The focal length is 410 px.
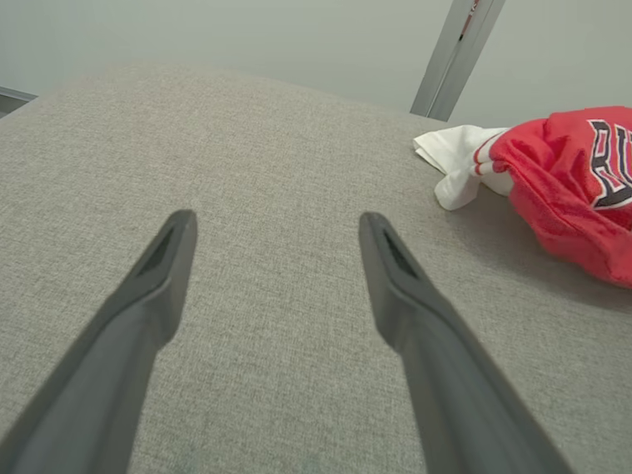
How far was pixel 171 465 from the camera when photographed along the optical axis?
0.517 feet

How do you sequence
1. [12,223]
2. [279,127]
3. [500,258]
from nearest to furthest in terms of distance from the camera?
[12,223], [500,258], [279,127]

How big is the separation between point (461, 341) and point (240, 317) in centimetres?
14.7

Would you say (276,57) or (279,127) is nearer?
(279,127)

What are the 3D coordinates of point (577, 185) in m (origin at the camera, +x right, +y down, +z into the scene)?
(0.141, -0.029, 0.235)

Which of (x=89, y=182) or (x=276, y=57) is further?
(x=276, y=57)

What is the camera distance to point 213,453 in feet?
0.537

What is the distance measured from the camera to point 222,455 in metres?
0.164

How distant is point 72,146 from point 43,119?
0.201ft

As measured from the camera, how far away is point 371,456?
179 millimetres

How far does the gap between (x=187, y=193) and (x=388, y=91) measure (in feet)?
1.934

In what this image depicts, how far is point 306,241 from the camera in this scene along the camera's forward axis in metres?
0.251

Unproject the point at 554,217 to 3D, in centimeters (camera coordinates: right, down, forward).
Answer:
(12.9, -1.2, 23.6)

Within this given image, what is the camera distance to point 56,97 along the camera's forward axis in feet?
1.112

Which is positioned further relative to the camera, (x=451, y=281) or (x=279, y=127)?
(x=279, y=127)

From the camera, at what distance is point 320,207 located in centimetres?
27.7

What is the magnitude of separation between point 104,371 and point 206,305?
14.4cm

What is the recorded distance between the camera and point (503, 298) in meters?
0.254

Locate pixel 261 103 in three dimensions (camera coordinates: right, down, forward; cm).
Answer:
(-5.3, -13.0, 38.3)

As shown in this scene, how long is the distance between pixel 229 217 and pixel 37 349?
0.407 feet

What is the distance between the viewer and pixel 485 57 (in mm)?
698

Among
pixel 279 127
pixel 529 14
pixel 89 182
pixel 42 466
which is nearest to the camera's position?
pixel 42 466

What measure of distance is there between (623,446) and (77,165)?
344mm
